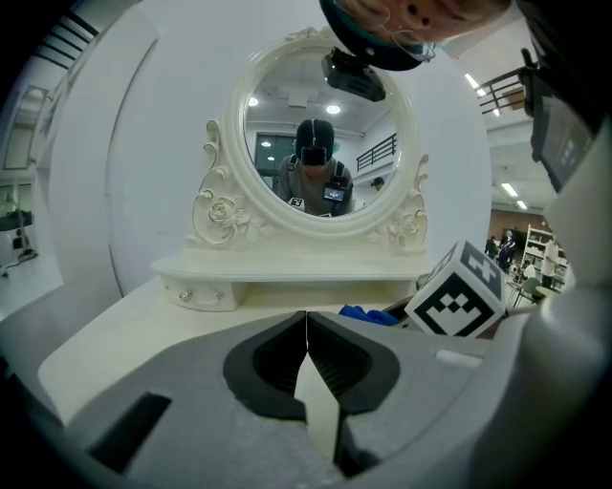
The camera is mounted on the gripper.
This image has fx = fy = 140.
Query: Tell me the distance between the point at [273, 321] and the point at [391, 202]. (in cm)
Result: 39 centimeters.
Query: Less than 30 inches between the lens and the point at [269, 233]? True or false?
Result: True.
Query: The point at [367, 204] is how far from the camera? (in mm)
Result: 362 millimeters.
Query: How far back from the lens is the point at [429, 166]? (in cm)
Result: 38 centimeters.
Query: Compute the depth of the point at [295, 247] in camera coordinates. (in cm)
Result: 36 centimeters.
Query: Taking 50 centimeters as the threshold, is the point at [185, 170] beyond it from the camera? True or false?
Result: False.
